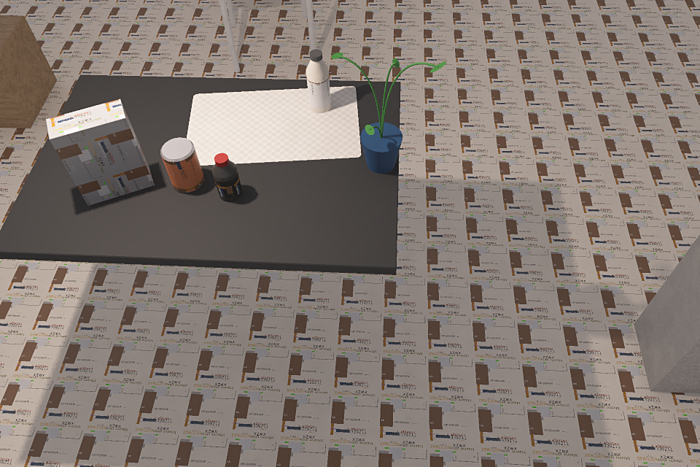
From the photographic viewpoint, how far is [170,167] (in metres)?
1.321

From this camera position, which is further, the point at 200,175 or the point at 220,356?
the point at 220,356

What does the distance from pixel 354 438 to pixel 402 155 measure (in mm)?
1224

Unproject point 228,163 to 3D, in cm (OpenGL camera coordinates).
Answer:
(-26.2, 15.2, -129.9)

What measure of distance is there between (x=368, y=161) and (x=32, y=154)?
190.7 centimetres

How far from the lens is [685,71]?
9.384 feet

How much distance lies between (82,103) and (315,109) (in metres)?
0.621

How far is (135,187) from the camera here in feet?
4.546

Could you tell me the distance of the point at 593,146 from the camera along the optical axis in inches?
101.58

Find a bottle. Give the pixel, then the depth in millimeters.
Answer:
(227, 179), 1308 millimeters

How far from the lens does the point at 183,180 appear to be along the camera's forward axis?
1.351m

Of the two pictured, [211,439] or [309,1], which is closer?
[211,439]

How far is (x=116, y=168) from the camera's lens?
1325 mm

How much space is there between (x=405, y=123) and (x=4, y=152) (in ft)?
5.815

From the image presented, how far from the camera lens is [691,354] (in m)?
1.709

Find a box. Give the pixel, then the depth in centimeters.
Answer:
(100, 152), 127.6 centimeters

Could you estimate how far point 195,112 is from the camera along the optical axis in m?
1.553

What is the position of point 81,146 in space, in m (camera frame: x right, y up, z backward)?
(-0.556, 0.180, -1.246)

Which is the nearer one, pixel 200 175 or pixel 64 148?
pixel 64 148
